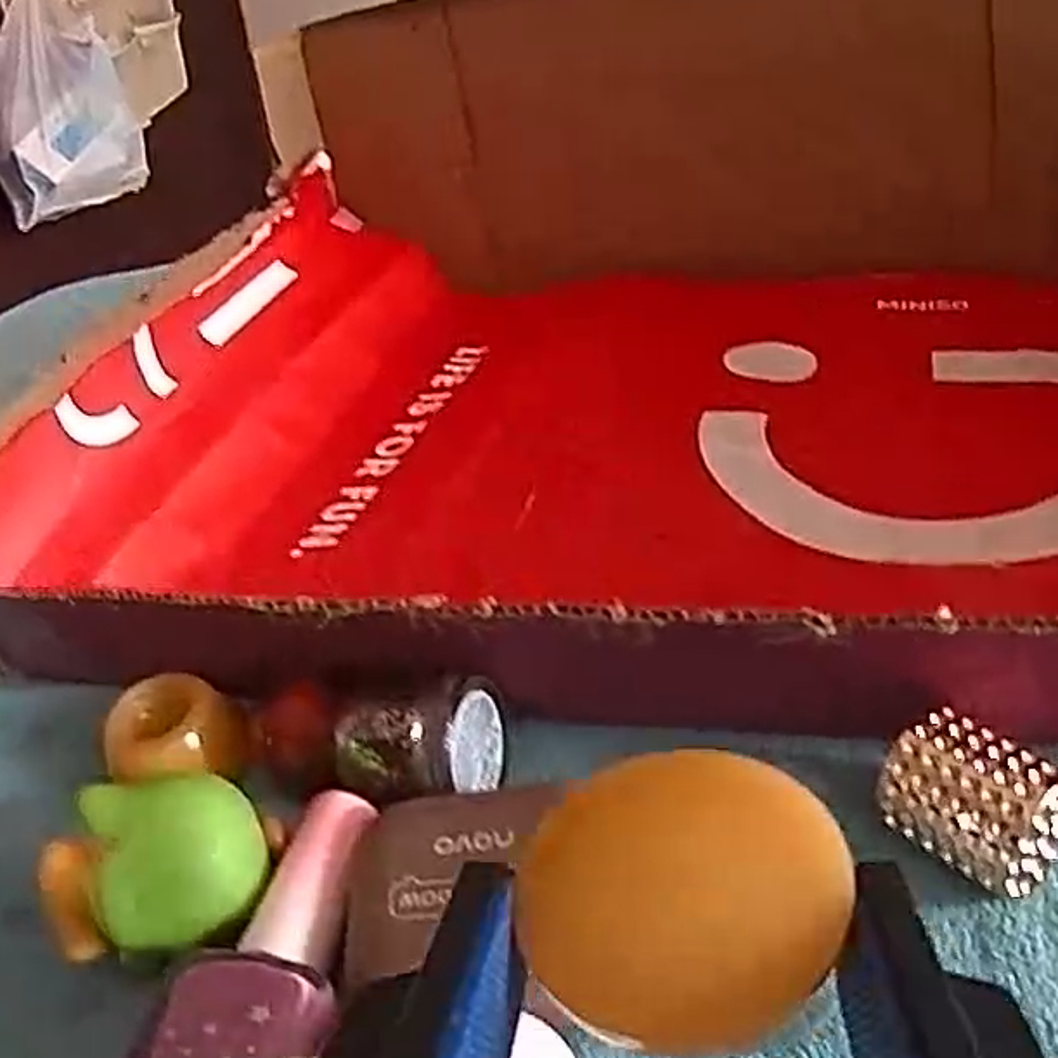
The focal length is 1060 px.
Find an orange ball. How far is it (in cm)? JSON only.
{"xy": [688, 887], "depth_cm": 10.6}
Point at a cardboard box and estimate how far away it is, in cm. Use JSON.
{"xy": [812, 340], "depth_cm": 36.8}
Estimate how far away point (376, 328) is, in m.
0.393
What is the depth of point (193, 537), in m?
0.295
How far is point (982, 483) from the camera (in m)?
0.284
